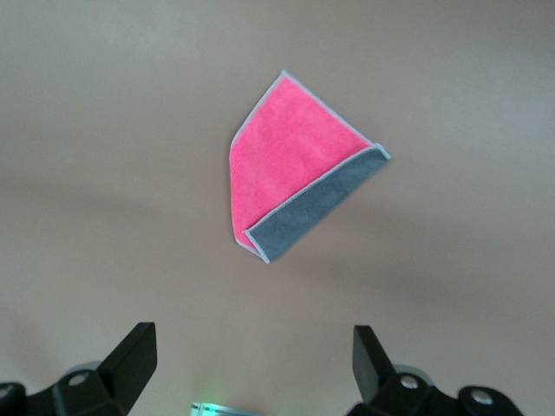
Prompt: Would moving the gripper 24 cm in its pointing direction leave it still before the towel near (299,159)?
Response: Yes

Prompt: Where does the towel near (299,159) sit laterally compared with the fingertips?
Response: Right 4 cm

